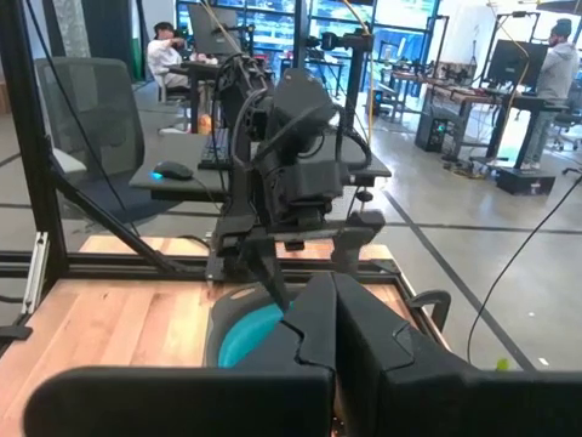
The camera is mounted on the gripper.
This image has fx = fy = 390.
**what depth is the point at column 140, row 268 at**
82.7 cm.

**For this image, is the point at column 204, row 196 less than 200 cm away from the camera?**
Yep.

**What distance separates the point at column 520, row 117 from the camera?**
476.6 cm.

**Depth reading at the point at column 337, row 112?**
43.7 cm.

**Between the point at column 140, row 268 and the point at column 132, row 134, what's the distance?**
150.9 cm.

